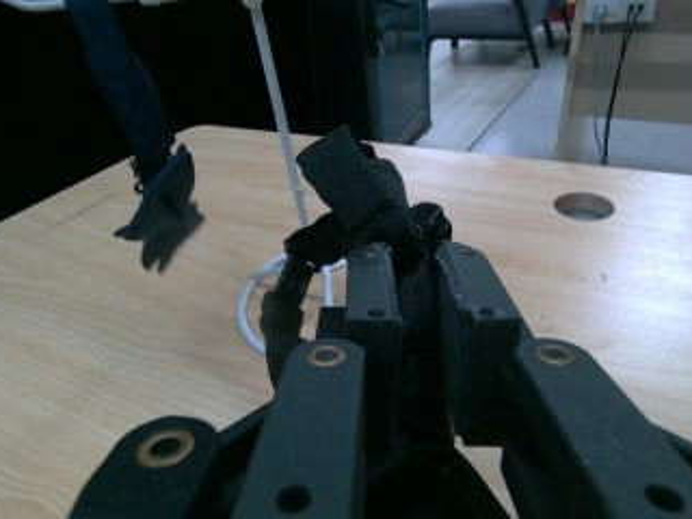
The depth of the surface at (70,89) is 44.9 inches.
The depth of the surface at (448,491) is 3.2 inches.
The depth of the surface at (342,353) is 2.8 inches.
The depth of the surface at (368,120) is 61.5 inches.
The depth of the surface at (470,206) is 16.4 inches.
The depth of the surface at (318,98) is 58.9 inches.
